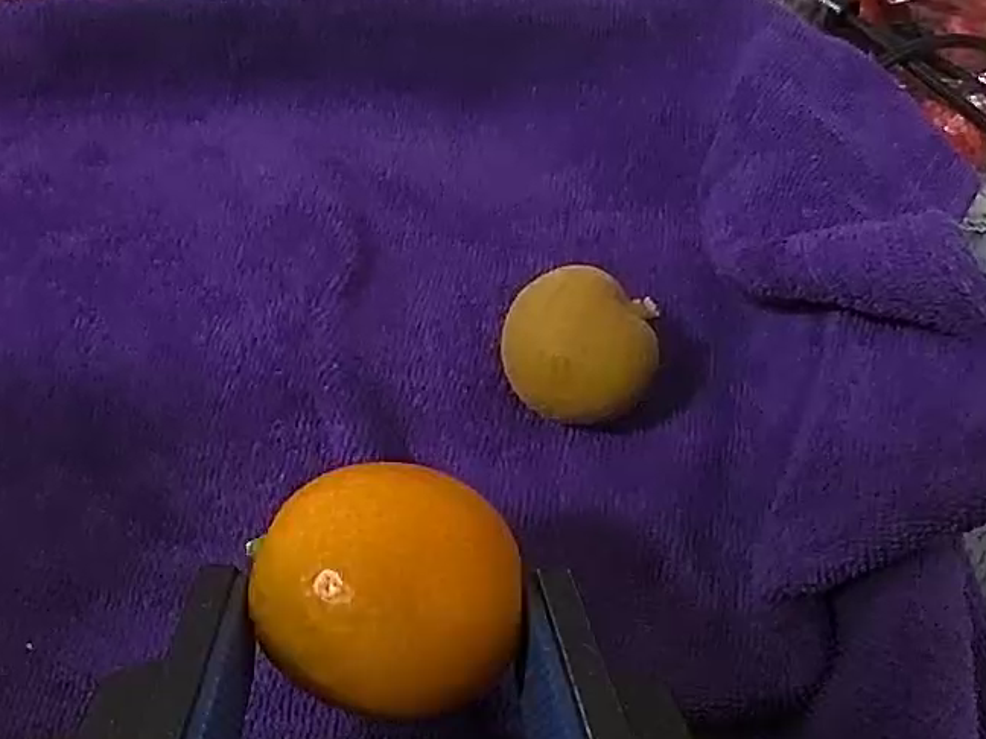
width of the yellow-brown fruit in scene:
2.8 cm
